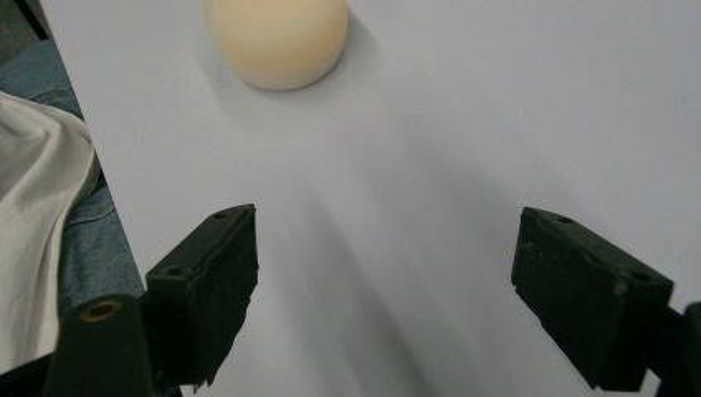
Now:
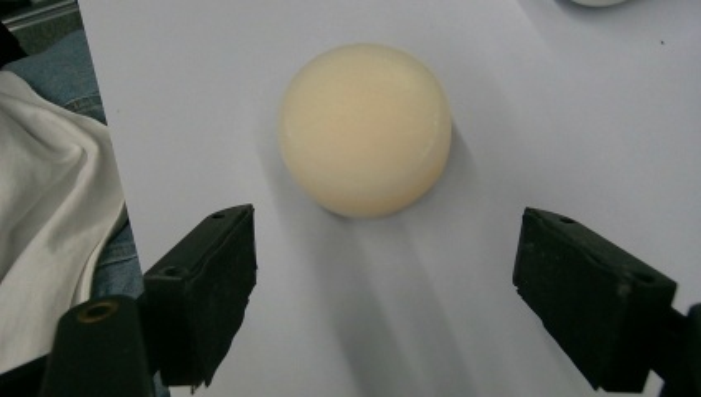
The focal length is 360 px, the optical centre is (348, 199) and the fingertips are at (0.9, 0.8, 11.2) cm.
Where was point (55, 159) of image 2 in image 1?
[19, 137]
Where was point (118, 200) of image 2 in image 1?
[82, 169]
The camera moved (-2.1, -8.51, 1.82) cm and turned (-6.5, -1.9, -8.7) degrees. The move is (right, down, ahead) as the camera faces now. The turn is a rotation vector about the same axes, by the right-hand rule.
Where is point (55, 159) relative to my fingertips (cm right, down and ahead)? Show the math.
Same point in image 1: (19, 137)
Lens distortion: small
Without the rotation = (19, 137) rotated by (6.5, 1.9, 8.7) degrees = (46, 47)
Parallax in y = 47 − 159 = -112 px
Pixels from centre = 47 − 199 = -152 px
Depth = (focal length × move down − pixels from centre × move ahead) ÷ parallax = (360 × (-8.51) − (-152) × 1.82) ÷ (-112) = (-3063.6 − (-276.64)) ÷ (-112) = -2786.96 ÷ (-112) = 24.9 cm
Right of the camera ≈ -20.6 cm
Down from the camera ≈ -2.8 cm
Offset = (right, down, depth) − fingertips = (-20.6, -2.8, 24.9) − (0.9, 0.8, 11.2) = (-21.5, -3.6, 13.7) cm
Between the fingers? no
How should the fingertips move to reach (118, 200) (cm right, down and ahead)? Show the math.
Same point in image 1: (82, 169)
Lens distortion: small
Without the rotation = (82, 169) rotated by (6.5, 1.9, 8.7) degrees = (105, 89)
Parallax in y = 89 − 200 = -111 px
Pixels from centre = 89 − 199 = -110 px
Depth = (focal length × move down − pixels from centre × move ahead) ÷ parallax = (360 × (-8.51) − (-110) × 1.82) ÷ (-111) = (-3063.6 − (-200.2)) ÷ (-111) = -2863.4 ÷ (-111) = 25.8 cm
Right of the camera ≈ -16.7 cm
Down from the camera ≈ 0.1 cm
Offset = (right, down, depth) − fingertips = (-16.7, 0.1, 25.8) − (0.9, 0.8, 11.2) = (-17.6, -0.7, 14.6) cm
Between the fingers? no
